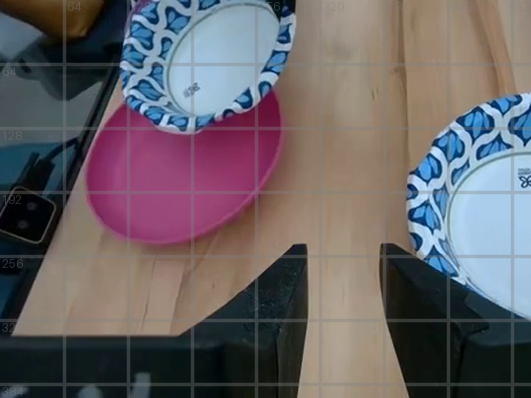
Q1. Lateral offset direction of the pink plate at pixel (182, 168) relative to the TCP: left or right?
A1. Left

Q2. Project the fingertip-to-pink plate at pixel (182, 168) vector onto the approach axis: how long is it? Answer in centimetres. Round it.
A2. 25 cm

